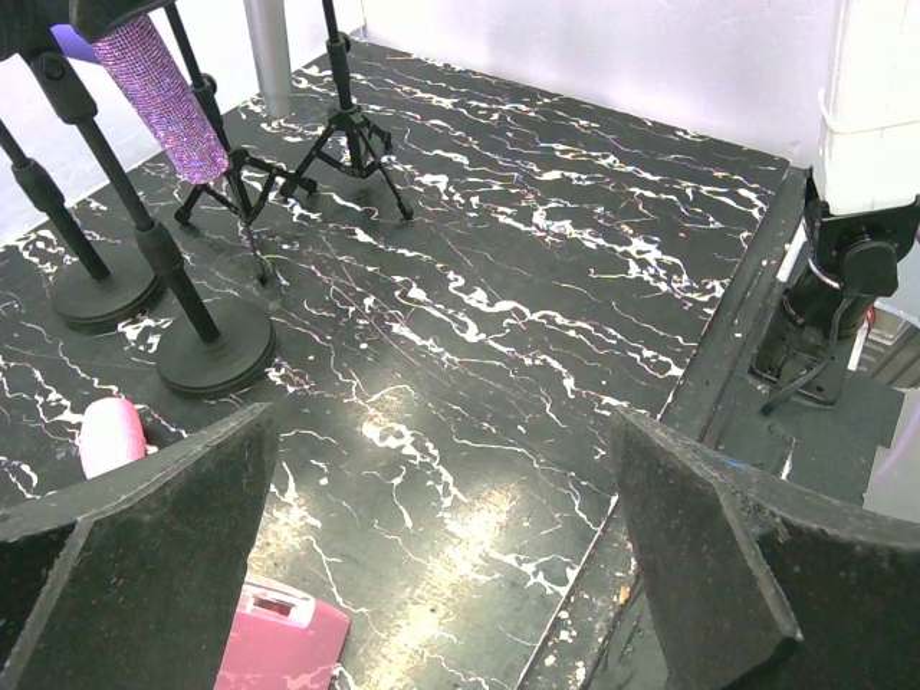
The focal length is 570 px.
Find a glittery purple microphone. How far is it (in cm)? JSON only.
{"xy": [132, 53], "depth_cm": 33.0}
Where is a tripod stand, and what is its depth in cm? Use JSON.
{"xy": [347, 118], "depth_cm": 60.9}
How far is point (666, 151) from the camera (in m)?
0.698
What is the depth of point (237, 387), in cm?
49.6
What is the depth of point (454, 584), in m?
0.390
